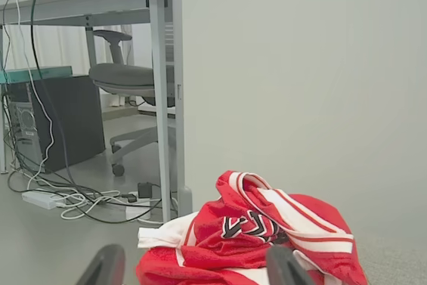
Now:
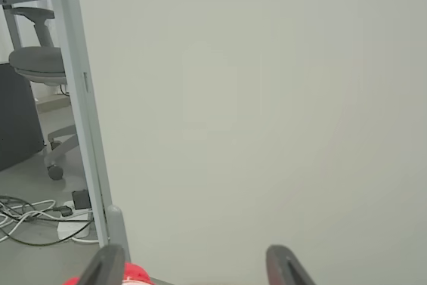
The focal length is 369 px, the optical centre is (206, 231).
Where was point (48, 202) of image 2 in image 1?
[114, 192]
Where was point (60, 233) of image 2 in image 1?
[128, 214]
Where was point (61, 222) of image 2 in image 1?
[128, 206]
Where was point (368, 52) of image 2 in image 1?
[385, 79]
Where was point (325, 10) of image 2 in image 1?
[358, 50]
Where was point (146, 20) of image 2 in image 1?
[231, 50]
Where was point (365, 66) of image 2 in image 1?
[383, 88]
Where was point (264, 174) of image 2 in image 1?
[307, 162]
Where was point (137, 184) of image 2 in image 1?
[208, 169]
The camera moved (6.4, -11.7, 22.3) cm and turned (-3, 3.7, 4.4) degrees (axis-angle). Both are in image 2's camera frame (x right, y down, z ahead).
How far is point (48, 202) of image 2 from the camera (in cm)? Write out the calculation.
Same point in image 1: (114, 192)
Lens distortion: small
Without the rotation = (114, 192) rotated by (3, -3.7, -4.4) degrees = (84, 180)
Parallax in x = 84 - 48 = 36 px
Pixels from centre = 84 - 206 = -122 px
Depth = (focal length * move right - pixels from centre * move ahead) / parallax = (369 * 6.4 - (-122) * 22.3) / 36 = (2361.6 - (-2720.6)) / 36 = 5082.2 / 36 = 141.2 cm
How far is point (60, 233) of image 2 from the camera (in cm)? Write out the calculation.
Same point in image 1: (128, 214)
Lens distortion: small
Without the rotation = (128, 214) rotated by (3, -3.7, -4.4) degrees = (101, 201)
Parallax in x = 101 - 60 = 41 px
Pixels from centre = 101 - 206 = -105 px
Depth = (focal length * move right - pixels from centre * move ahead) / parallax = (369 * 6.4 - (-105) * 22.3) / 41 = (2361.6 - (-2341.5)) / 41 = 4703.1 / 41 = 114.7 cm
